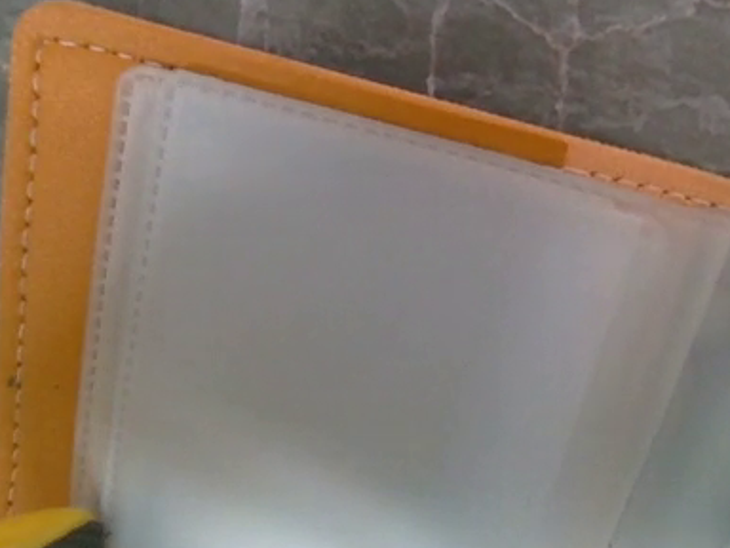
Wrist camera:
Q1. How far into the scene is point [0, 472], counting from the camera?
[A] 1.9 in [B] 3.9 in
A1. B

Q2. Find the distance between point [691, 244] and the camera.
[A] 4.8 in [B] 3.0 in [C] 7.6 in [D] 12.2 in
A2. B

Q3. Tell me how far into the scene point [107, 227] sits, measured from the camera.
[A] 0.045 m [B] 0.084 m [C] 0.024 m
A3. B

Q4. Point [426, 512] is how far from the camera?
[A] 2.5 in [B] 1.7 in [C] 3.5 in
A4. C

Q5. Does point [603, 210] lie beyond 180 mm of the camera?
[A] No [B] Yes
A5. A

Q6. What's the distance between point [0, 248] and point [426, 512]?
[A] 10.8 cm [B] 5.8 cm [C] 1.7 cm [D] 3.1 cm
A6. B

